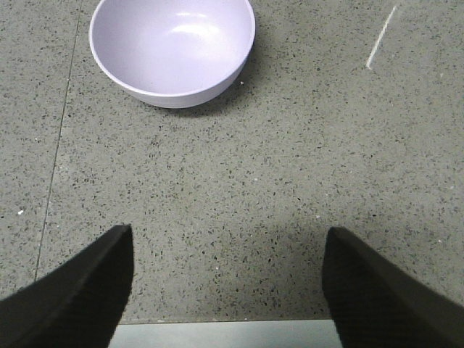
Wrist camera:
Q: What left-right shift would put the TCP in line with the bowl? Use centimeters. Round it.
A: 5 to the left
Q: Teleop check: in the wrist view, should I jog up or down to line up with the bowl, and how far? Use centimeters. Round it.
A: 4 up
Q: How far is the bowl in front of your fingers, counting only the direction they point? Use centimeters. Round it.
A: 25
